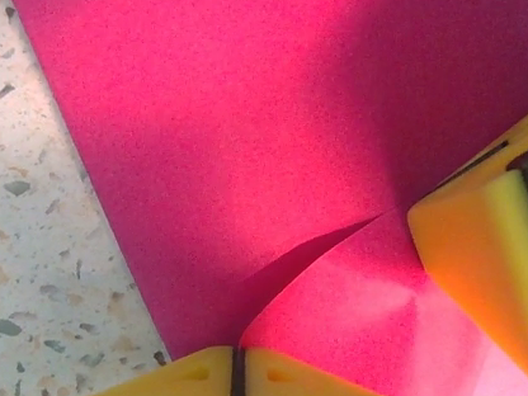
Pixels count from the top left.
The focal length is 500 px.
From the fingertips, the distance to the pink sheet seen at column 273, row 61 comes to 59mm.
